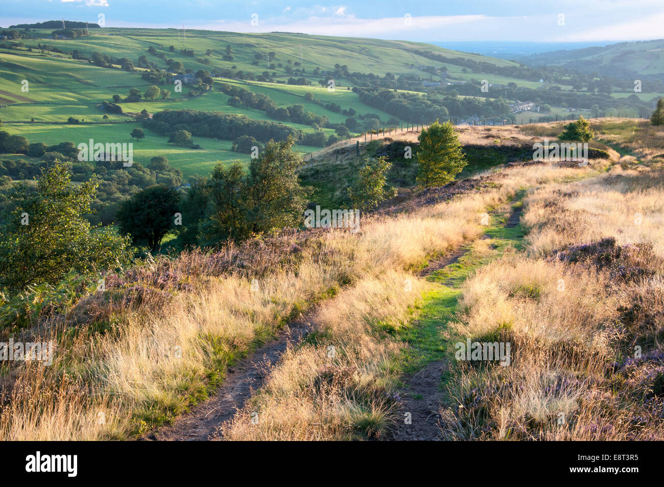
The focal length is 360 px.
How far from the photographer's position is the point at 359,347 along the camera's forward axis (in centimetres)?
596

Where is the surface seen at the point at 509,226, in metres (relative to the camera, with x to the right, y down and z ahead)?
(7.99, -0.76, 16.14)

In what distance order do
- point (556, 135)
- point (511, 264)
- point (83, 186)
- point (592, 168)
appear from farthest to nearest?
point (556, 135) → point (592, 168) → point (83, 186) → point (511, 264)

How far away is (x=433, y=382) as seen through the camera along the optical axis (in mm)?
5270

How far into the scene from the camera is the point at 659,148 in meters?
40.0

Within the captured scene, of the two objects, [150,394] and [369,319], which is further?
[369,319]

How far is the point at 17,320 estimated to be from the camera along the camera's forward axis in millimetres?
6406

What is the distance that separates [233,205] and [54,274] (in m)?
13.2

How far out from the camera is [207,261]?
9.77 metres

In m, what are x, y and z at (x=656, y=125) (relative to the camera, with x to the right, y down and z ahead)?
(50.69, -18.45, 56.09)

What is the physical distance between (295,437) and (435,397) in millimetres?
2057

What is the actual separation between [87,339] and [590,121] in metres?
86.1

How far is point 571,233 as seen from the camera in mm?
11289

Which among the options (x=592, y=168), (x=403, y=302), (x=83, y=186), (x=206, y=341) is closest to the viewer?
(x=206, y=341)

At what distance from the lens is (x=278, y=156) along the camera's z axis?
2783cm

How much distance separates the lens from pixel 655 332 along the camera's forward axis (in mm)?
5375

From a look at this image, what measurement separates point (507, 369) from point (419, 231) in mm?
8288

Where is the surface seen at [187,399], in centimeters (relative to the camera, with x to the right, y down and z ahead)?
(-200, 216, 496)

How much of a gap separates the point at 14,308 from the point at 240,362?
438 centimetres

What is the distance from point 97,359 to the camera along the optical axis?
5465 millimetres

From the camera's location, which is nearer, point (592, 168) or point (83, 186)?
point (83, 186)

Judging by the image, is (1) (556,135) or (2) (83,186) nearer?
(2) (83,186)

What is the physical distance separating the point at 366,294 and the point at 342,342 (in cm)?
173
